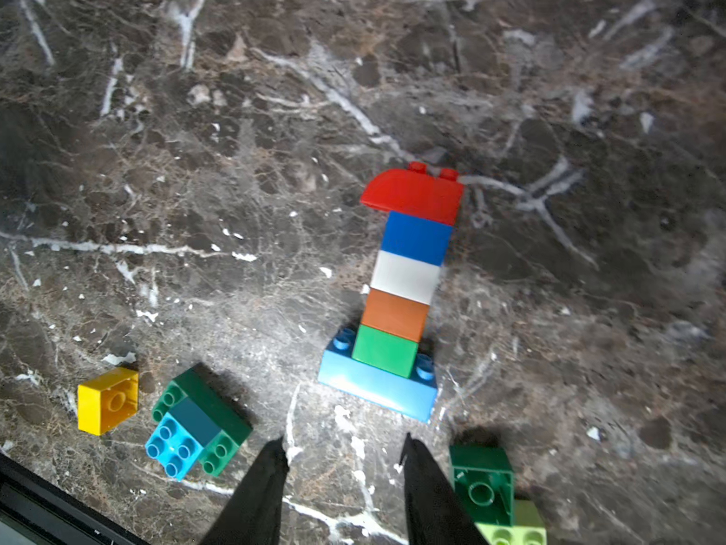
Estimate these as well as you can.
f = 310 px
[request] If a tag for the gripper must sit beside it facing away from the dark green oblong lego brick at <187, 385>, should it go on the gripper's right or left side?
[reply] right
[request] To grab the yellow brick at <107, 395>, should the operator jog the gripper to the right or left, as seen in the camera image?
[reply] left
[request] Which side edge of the image does the blue lego brick at <416, 237> manage to be nearer to than the yellow brick at <107, 395>, left or right?
[reply] right
[request] Were the photo reflected across its vertical midline, where would the dark green oblong lego brick at <187, 385> end up, right or left?
[reply] right
